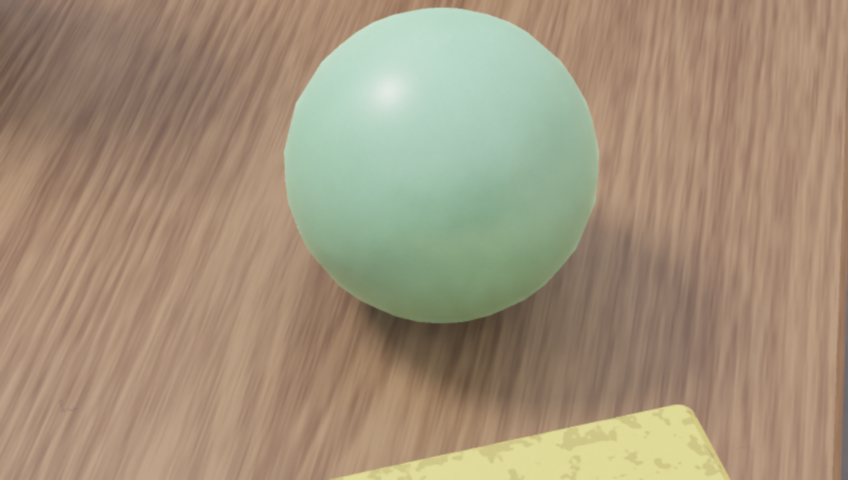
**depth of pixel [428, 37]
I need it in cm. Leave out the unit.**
37.6

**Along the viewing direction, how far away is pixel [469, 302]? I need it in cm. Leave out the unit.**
38.2

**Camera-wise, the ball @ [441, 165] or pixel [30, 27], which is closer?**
ball @ [441, 165]

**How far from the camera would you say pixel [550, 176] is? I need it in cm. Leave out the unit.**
37.3

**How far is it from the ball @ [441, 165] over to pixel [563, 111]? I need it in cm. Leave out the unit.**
3.0

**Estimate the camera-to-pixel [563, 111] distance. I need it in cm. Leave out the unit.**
37.8

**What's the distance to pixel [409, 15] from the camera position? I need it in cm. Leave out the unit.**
38.7

